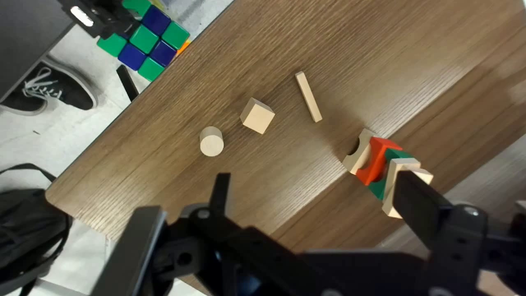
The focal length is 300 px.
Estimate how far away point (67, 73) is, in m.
0.920
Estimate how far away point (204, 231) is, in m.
0.104
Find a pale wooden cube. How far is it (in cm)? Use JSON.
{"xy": [258, 116], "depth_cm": 36.8}
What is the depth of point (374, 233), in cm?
53.1
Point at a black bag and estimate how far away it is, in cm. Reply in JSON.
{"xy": [25, 226], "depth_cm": 96.4}
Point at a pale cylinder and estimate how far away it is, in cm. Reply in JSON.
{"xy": [212, 141], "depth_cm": 36.8}
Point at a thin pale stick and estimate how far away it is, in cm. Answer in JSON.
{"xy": [309, 97], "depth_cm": 38.8}
